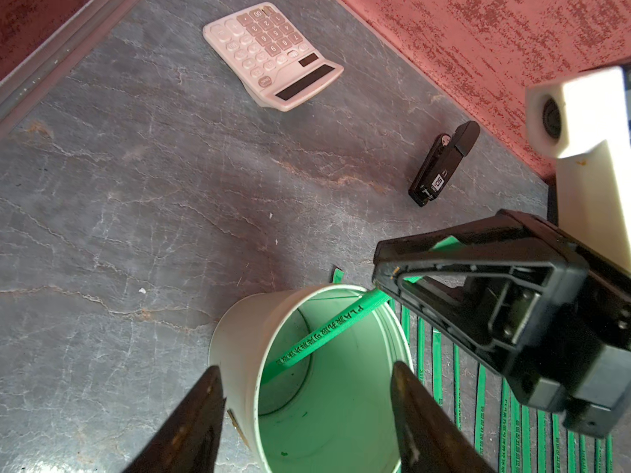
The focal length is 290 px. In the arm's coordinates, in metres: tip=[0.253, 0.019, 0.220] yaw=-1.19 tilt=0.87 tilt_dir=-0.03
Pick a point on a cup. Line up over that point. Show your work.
Cup: pixel (236, 382)
Spot straight below the gripper: (255, 354)
Offset right in the image ≈ -0.002 m
Offset up in the image ≈ -0.016 m
Image right, in the arm's axes = (cos(yaw), sin(yaw)) = (cos(-1.19), sin(-1.19)) = (0.372, -0.928)
Image up, in the arm's axes = (-sin(yaw), cos(yaw)) = (0.928, 0.372)
Move = offset right × image right + offset up × image up = -0.002 × (0.372, -0.928) + (-0.016) × (0.928, 0.372) = (-0.016, -0.004) m
New position = tip + move = (0.253, 0.019) + (-0.016, -0.004) = (0.237, 0.015) m
Length of the move = √((-0.016)² + (-0.004)²) = 0.016 m
Already lined up (within 0.02 m)? 0.016 < 0.02, so yes
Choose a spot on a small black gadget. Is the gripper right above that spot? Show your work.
Small black gadget: pixel (443, 164)
Spot straight below the gripper: (255, 354)
Offset right in the image ≈ 0.299 m
Offset up in the image ≈ 0.212 m
Image right, in the arm's axes = (cos(yaw), sin(yaw)) = (cos(-1.19), sin(-1.19)) = (0.372, -0.928)
Image up, in the arm's axes = (-sin(yaw), cos(yaw)) = (0.928, 0.372)
Move = offset right × image right + offset up × image up = 0.299 × (0.372, -0.928) + 0.212 × (0.928, 0.372) = (0.308, -0.199) m
New position = tip + move = (0.253, 0.019) + (0.308, -0.199) = (0.561, -0.180) m
Length of the move = √(0.308² + (-0.199)²) = 0.367 m
Lined up (within 0.02 m)? 0.367 ≥ 0.02, so no
